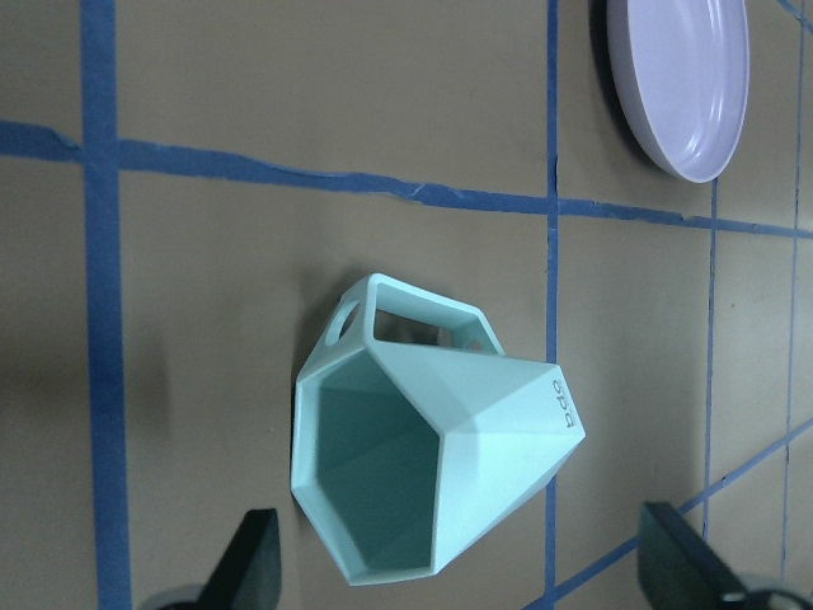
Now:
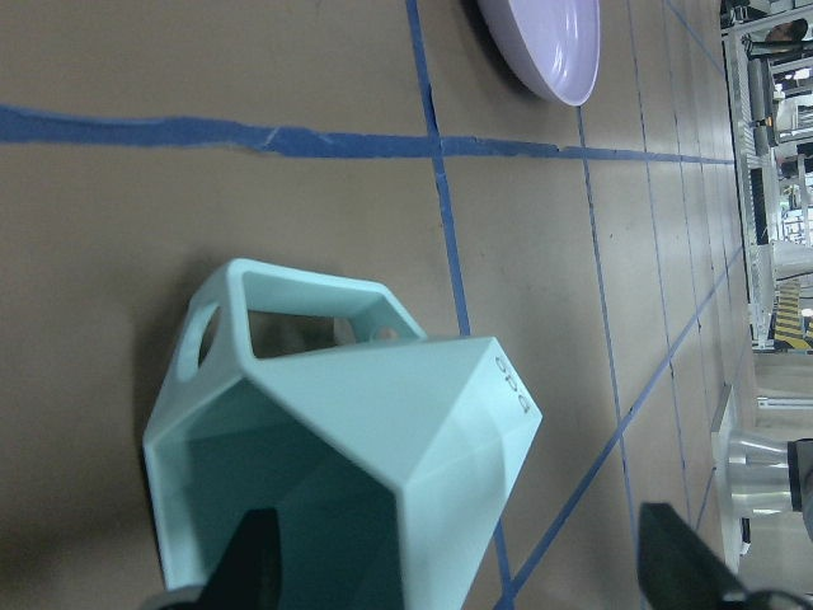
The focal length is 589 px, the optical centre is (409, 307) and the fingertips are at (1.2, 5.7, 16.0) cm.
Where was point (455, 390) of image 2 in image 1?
[508, 391]
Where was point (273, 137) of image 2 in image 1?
[419, 191]
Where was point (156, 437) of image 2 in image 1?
[304, 379]
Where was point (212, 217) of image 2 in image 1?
[366, 243]
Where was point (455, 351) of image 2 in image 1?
[520, 367]
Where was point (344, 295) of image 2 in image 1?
[448, 312]
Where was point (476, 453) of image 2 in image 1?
[510, 437]
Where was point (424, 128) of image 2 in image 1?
[545, 191]
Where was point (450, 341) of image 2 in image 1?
[520, 360]
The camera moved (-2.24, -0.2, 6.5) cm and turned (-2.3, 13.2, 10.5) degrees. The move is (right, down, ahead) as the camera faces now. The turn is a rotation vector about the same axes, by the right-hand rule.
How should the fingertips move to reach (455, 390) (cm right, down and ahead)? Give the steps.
Same point in image 1: (508, 391)
Lens distortion: small
Without the rotation = (508, 391) rotated by (2.3, -13.2, -10.5) degrees = (383, 359)
Shift in x = 383 - 455 = -72 px
Pixels from centre = 383 - 409 = -26 px
Depth = (focal length · move right - pixels from centre · move ahead) / shift = (589 · (-2.24) - (-26) · 6.5) / (-72) = (-1319.36 - (-169)) / (-72) = -1150.36 / (-72) = 16.0 cm
Right of the camera = (x - centre x) · depth / focal length = (455 - 409) · 16.0 / 589 = 1.2 cm
Down from the camera = (y - centre y) · depth / focal length = (390 - 307) · 16.0 / 589 = 2.3 cm
Offset = (right, down, depth) - fingertips = (1.2, 2.3, 16.0) - (1.2, 5.7, 16.0) = (0.0, -3.4, 0.0) cm
Would closing now pinch that exact spot? no
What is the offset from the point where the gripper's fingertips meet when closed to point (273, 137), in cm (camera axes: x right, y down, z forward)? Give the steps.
Same point in image 1: (419, 191)
Lens distortion: small
Without the rotation = (419, 191) rotated by (2.3, -13.2, -10.5) degrees = (257, 176)
Shift in y = 176 - 137 = 39 px
Pixels from centre = 176 - 307 = -131 px
Depth = (focal length · move down - pixels from centre · move ahead) / shift = (589 · (-0.2) - (-131) · 6.5) / 39 = (-117.8 - (-851.5)) / 39 = 733.7 / 39 = 18.8 cm
Right of the camera = (x - centre x) · depth / focal length = (273 - 409) · 18.8 / 589 = -4.3 cm
Down from the camera = (y - centre y) · depth / focal length = (137 - 307) · 18.8 / 589 = -5.4 cm
Offset = (right, down, depth) - fingertips = (-4.3, -5.4, 18.8) - (1.2, 5.7, 16.0) = (-5.5, -11.1, 2.8) cm
Would closing now pinch that exact spot? no
